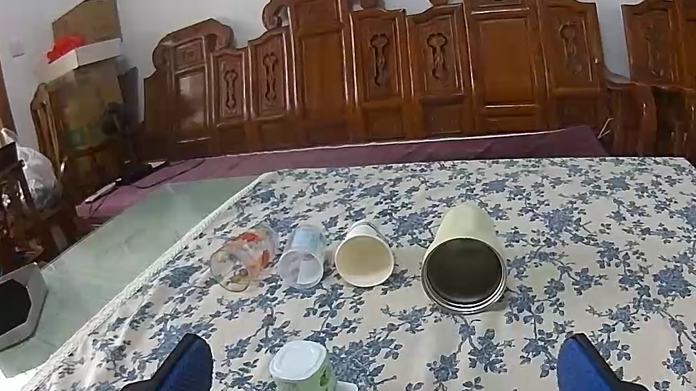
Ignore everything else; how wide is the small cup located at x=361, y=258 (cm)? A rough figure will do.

Roughly 7 centimeters.

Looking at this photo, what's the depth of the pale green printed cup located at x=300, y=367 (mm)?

Roughly 328 millimeters.

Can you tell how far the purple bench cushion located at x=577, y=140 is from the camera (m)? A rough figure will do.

Its depth is about 1.25 meters.

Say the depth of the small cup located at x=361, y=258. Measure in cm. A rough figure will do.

Roughly 52 centimeters from the viewpoint.

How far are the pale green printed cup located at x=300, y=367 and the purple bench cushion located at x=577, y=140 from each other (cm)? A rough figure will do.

My estimate is 121 centimeters.

